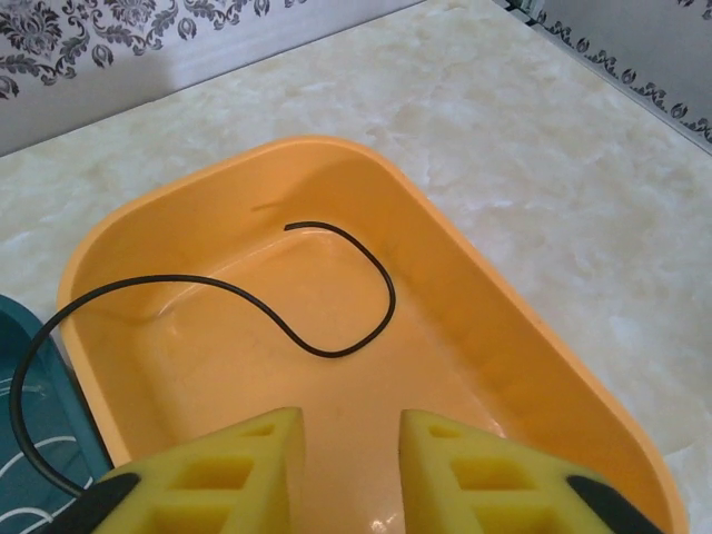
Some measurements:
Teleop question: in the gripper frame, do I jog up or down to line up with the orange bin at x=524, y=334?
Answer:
Down.
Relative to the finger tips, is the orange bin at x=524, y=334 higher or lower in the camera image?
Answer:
Higher.
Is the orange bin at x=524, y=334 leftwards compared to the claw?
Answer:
No.
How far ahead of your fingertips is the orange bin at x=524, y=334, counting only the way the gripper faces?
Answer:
0.089 m.
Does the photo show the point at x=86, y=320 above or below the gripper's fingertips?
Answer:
Above.
